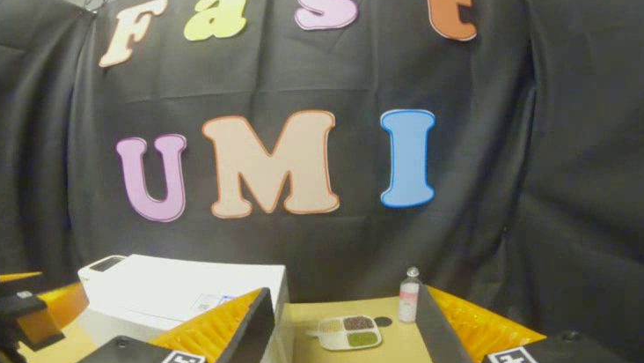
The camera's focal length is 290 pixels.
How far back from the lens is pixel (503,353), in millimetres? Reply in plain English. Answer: Pixel (503,353) is at a depth of 63mm.
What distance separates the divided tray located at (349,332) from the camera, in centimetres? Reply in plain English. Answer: Seen from the camera, the divided tray located at (349,332) lies at a depth of 63.2cm.
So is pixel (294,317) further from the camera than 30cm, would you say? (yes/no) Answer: yes
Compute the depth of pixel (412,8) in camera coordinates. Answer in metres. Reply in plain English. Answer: Pixel (412,8) is at a depth of 0.673m.
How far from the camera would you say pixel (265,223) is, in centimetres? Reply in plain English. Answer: Along the camera's viewing axis, pixel (265,223) is 77.5cm out.
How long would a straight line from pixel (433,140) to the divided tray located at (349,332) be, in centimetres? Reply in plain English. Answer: The segment joining pixel (433,140) and the divided tray located at (349,332) has a length of 63.7cm.
